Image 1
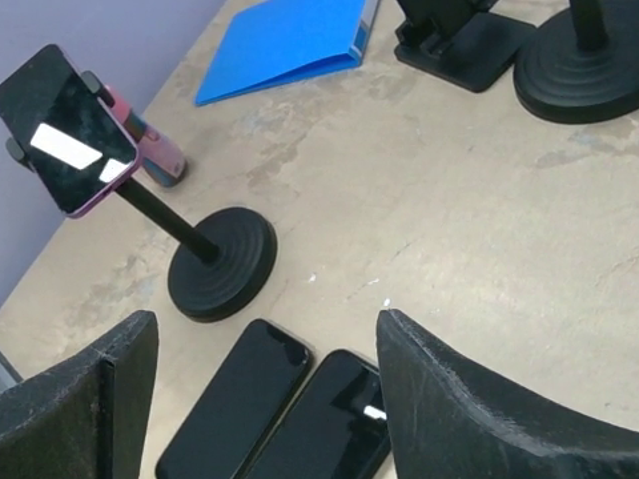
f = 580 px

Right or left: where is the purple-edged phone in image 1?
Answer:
left
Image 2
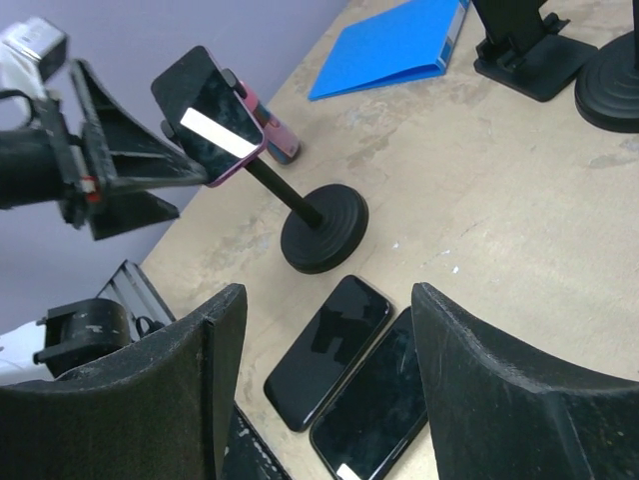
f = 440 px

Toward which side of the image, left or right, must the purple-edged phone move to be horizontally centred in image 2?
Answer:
right
